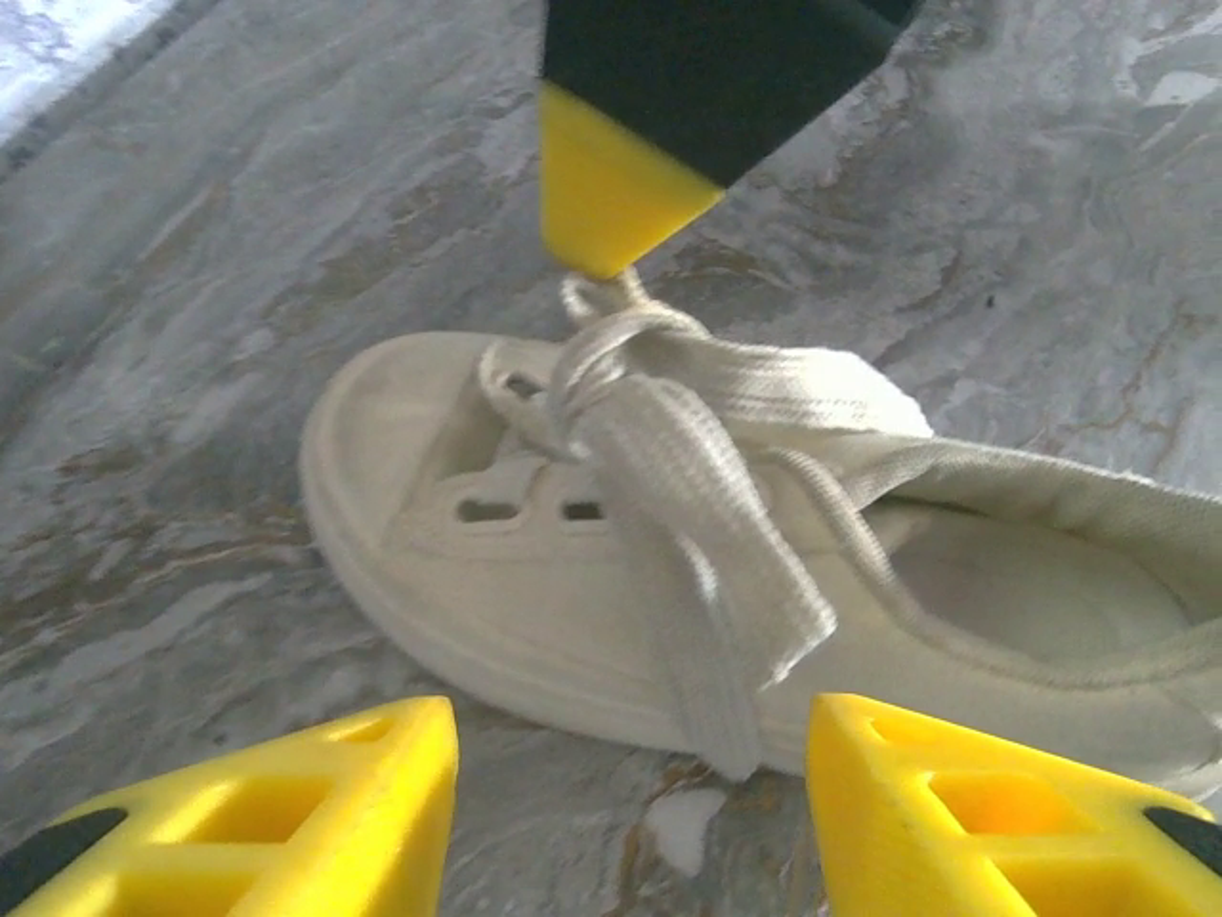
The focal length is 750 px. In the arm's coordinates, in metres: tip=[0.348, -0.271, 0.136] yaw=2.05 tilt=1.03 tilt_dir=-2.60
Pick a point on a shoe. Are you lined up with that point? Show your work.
Shoe: at (575, 554)
Spot straight below the gripper: (682, 844)
Offset right in the picture ≈ -0.019 m
Offset up in the picture ≈ 0.056 m
Picture right, in the arm's axes = (cos(yaw), sin(yaw)) = (cos(2.05), sin(2.05)) = (-0.461, 0.887)
Picture up, in the arm's axes = (-sin(yaw), cos(yaw)) = (-0.887, -0.461)
Move = offset right × picture right + offset up × picture up = -0.019 × (-0.461, 0.887) + 0.056 × (-0.887, -0.461) = (-0.041, -0.043) m
Goal = tip + move = (0.348, -0.271) + (-0.041, -0.043) = (0.307, -0.314) m
Length of the move = √((-0.041)² + (-0.043)²) = 0.059 m
Lined up (within 0.02 m)? 0.059 ≥ 0.02, so no
